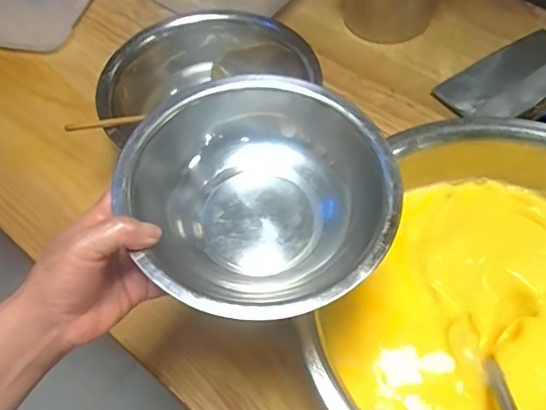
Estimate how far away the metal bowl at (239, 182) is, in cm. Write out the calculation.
Edge pixels: (110, 197), (402, 197)
Real span ≈ 21.4 cm
Apparent span = 402 - 110 = 292 px
Focal length ≈ 480 px
Distance from the camera = focal length × real span / apparent span = 480 × 21.4 / 292 = 35.2 cm
